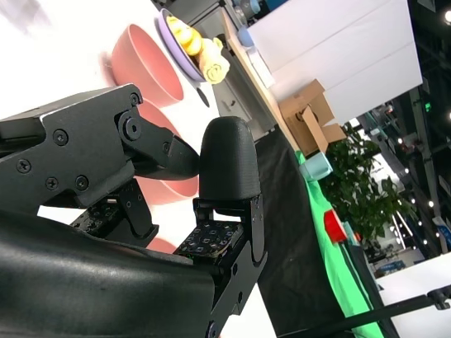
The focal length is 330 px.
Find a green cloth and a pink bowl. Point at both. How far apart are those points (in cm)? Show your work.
Green cloth: at (349, 293), depth ≈ 85.6 cm
Pink bowl: at (140, 63), depth ≈ 41.3 cm
Gap across the image ≈ 60.9 cm
Depth gap = 85.6 − 41.3 = 44.3 cm
Distance = √(gap across the image² + depth gap²) = √(60.9² + 44.3²) = 75.3 cm
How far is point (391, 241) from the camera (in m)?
3.945
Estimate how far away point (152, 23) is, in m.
0.712
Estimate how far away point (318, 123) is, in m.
2.220
